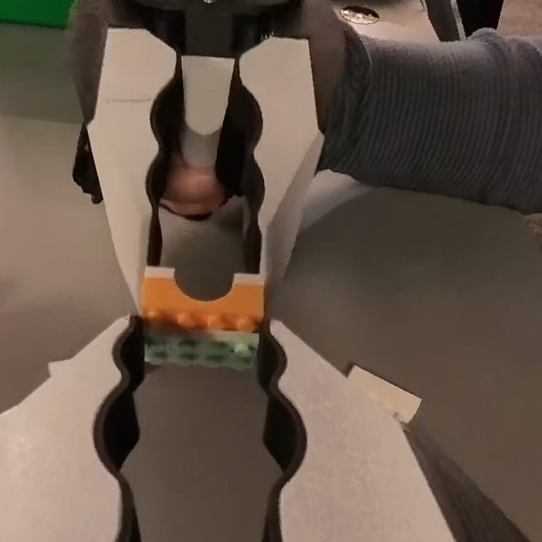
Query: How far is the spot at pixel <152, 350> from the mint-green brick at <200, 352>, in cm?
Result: 1.3 cm
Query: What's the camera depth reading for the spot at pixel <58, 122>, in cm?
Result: 35.6 cm
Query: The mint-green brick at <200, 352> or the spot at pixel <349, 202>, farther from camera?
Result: the spot at pixel <349, 202>
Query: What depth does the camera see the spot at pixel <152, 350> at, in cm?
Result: 14.0 cm
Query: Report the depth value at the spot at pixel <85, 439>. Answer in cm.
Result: 8.4 cm
